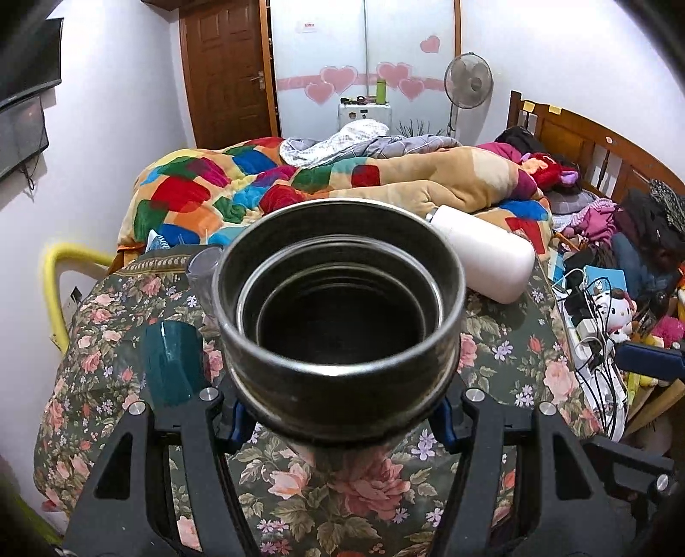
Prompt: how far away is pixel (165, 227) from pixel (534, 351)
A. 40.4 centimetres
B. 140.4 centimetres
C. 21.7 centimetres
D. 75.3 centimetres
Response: D

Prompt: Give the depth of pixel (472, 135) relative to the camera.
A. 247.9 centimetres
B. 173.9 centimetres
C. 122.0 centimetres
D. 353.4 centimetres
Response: B

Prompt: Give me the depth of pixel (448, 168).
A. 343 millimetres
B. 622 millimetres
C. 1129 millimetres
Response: B

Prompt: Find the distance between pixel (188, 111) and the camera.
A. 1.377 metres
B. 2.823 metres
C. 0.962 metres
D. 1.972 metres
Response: D

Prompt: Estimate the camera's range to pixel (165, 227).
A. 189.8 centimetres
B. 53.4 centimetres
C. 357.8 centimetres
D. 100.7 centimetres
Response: B

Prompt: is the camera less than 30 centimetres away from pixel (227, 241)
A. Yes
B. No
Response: B

